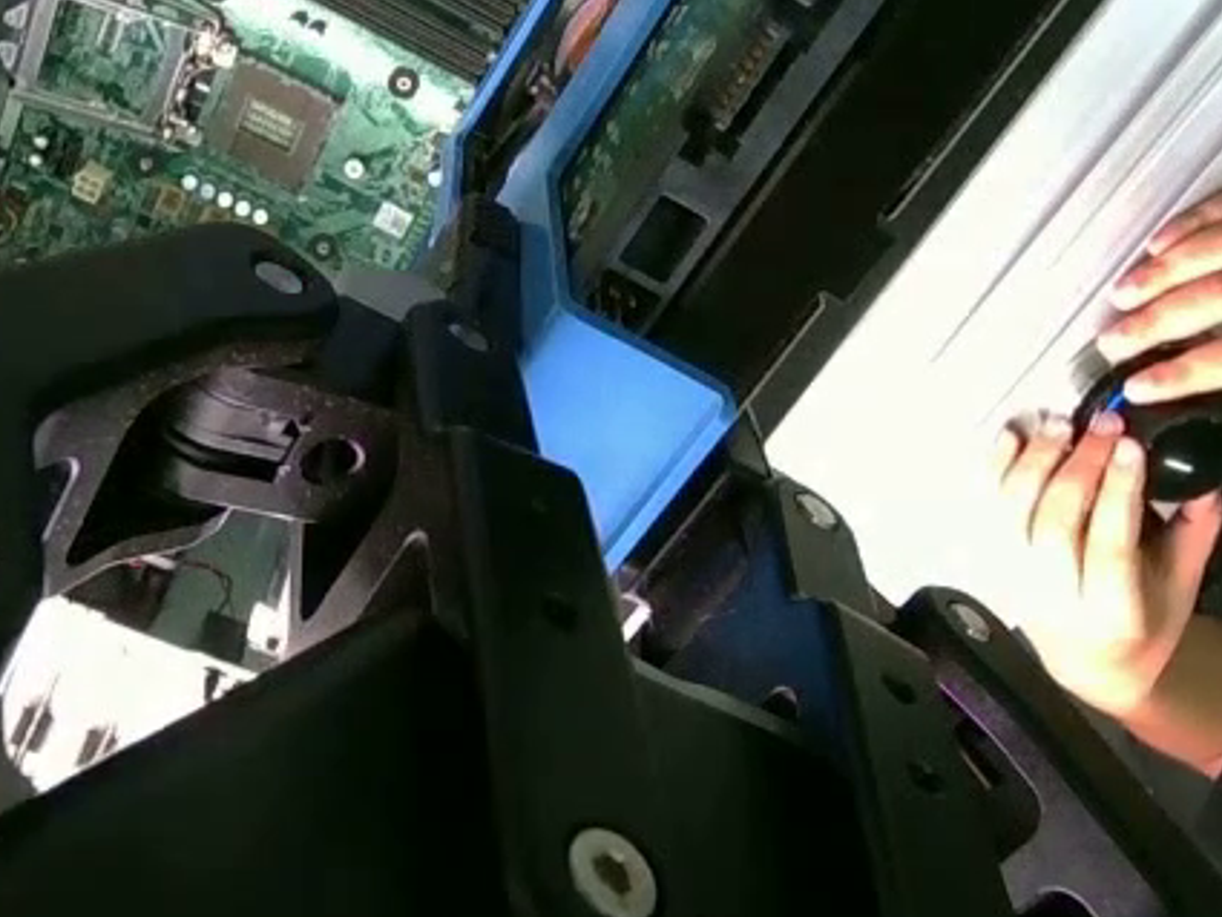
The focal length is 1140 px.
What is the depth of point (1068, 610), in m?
0.508
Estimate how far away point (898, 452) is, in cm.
52.7
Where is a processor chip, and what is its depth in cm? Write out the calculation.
Pixel: (268, 122)
Edge pixels: (219, 102), (321, 148)
Size in pixels = sqrt((321 - 219)**2 + (148 - 102)**2) = 112 px
Actual size ~ 4.1 cm
Distance = focal length * actual size / size in pixels = 1140 * 4.1 / 112 = 41.7 cm
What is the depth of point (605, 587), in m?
0.088
